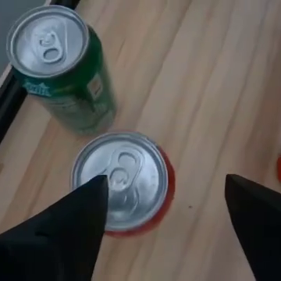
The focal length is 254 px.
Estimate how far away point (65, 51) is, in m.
0.160
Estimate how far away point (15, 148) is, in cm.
27.1
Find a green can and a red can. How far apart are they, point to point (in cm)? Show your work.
Green can: at (62, 65), depth: about 15.8 cm
Red can: at (124, 181), depth: about 13.7 cm
Offset across the image: about 8.0 cm
Depth offset = 15.8 - 13.7 = 2.1 cm
Straight-line distance = sqrt(offset across the image^2 + depth offset^2) = sqrt(8.0^2 + 2.1^2) = 8.3 cm
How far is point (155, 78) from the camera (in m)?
0.286
